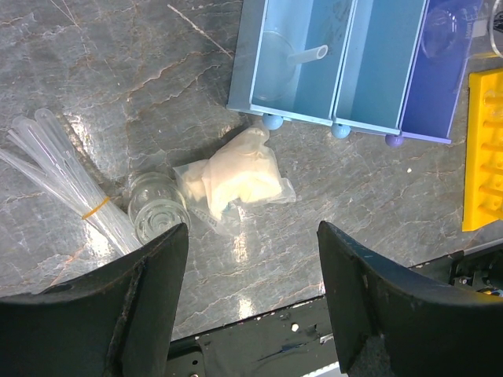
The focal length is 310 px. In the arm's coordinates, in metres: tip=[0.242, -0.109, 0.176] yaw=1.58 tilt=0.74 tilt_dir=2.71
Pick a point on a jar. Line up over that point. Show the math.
Jar: pixel (156, 207)
Spot straight below the gripper: (198, 180)
Offset right in the image: about -0.040 m
Offset up in the image: about -0.006 m
Image right, in the arm's axes = (cos(yaw), sin(yaw)) = (cos(1.58), sin(1.58)) = (-0.009, 1.000)
Image up, in the arm's axes = (-sin(yaw), cos(yaw)) = (-1.000, -0.009)
Move = offset right * image right + offset up * image up = -0.040 * (-0.009, 1.000) + (-0.006) * (-1.000, -0.009) = (0.006, -0.040) m
Goal = tip + move = (0.242, -0.109) + (0.006, -0.040) = (0.248, -0.149) m
Length of the move = sqrt(0.006^2 + (-0.040)^2) = 0.040 m
Lined up already (within 0.02 m)? 0.040 >= 0.02, so no
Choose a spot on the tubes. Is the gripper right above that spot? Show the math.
Tubes: pixel (59, 177)
Spot straight below the gripper: (198, 180)
Offset right in the image: about -0.107 m
Offset up in the image: about 0.011 m
Image right, in the arm's axes = (cos(yaw), sin(yaw)) = (cos(1.58), sin(1.58)) = (-0.009, 1.000)
Image up, in the arm's axes = (-sin(yaw), cos(yaw)) = (-1.000, -0.009)
Move = offset right * image right + offset up * image up = -0.107 * (-0.009, 1.000) + 0.011 * (-1.000, -0.009) = (-0.010, -0.107) m
Goal = tip + move = (0.242, -0.109) + (-0.010, -0.107) = (0.232, -0.216) m
Length of the move = sqrt((-0.010)^2 + (-0.107)^2) = 0.107 m
Lined up (within 0.02 m)? 0.107 >= 0.02, so no
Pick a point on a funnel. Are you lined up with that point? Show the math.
Funnel: pixel (295, 59)
Spot straight below the gripper: (198, 180)
Offset right in the image: about 0.075 m
Offset up in the image: about 0.098 m
Image right, in the arm's axes = (cos(yaw), sin(yaw)) = (cos(1.58), sin(1.58)) = (-0.009, 1.000)
Image up, in the arm's axes = (-sin(yaw), cos(yaw)) = (-1.000, -0.009)
Move = offset right * image right + offset up * image up = 0.075 * (-0.009, 1.000) + 0.098 * (-1.000, -0.009) = (-0.099, 0.074) m
Goal = tip + move = (0.242, -0.109) + (-0.099, 0.074) = (0.143, -0.035) m
Length of the move = sqrt((-0.099)^2 + 0.074^2) = 0.124 m
Lined up (within 0.02 m)? 0.124 >= 0.02, so no
